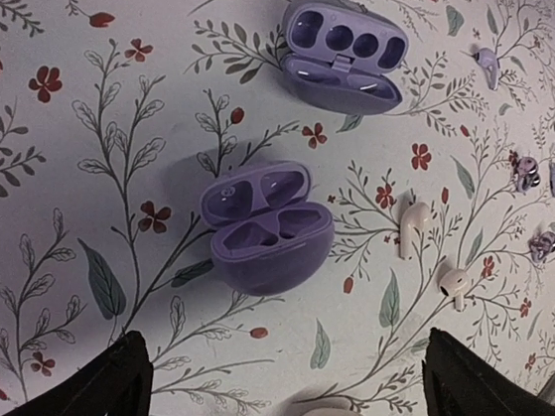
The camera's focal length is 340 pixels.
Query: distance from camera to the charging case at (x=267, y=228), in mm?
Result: The charging case at (x=267, y=228) sits about 126 millimetres away.
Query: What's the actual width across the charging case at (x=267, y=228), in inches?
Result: Maybe 1.9 inches.
